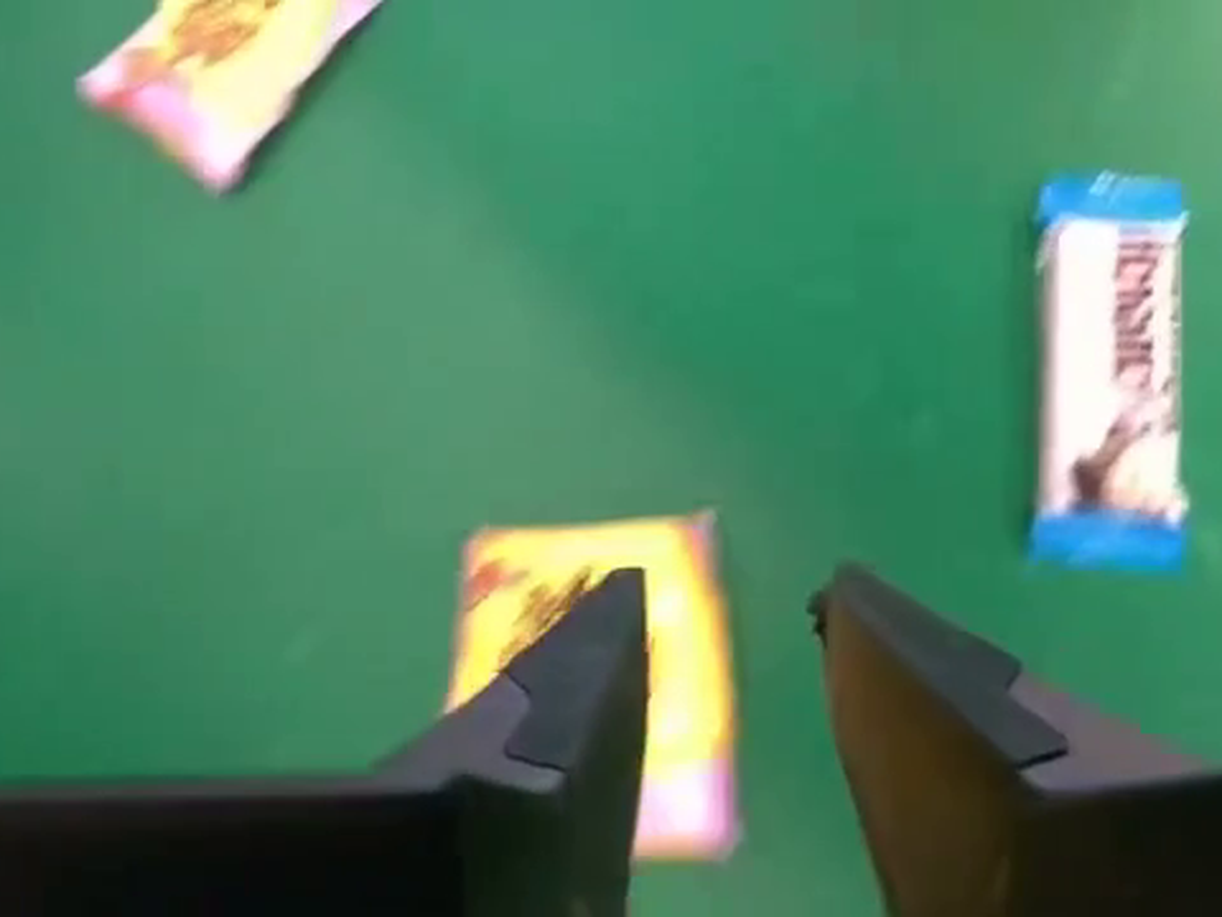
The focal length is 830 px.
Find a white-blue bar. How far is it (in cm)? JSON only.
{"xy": [1111, 362], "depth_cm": 19.5}
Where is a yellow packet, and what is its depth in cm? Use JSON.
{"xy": [691, 668], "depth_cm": 20.5}
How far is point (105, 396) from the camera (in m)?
0.267
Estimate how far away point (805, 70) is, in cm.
23.8
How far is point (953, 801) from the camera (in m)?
0.067
